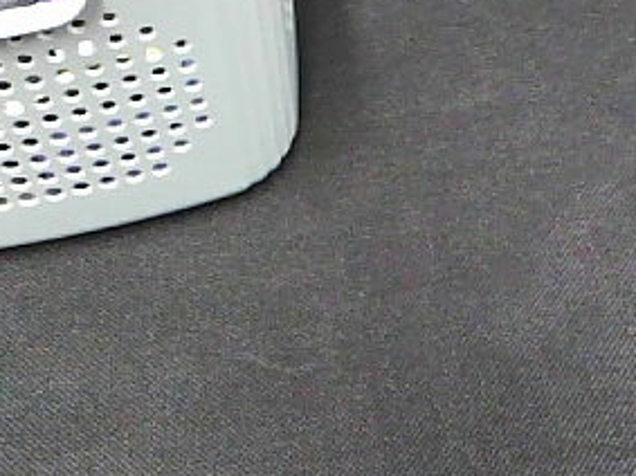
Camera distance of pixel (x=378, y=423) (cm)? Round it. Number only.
38

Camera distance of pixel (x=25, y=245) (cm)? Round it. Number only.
44

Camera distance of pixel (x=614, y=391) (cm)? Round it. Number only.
38

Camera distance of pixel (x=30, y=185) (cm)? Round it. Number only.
40

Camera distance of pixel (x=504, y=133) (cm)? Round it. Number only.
45

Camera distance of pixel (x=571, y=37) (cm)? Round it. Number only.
48

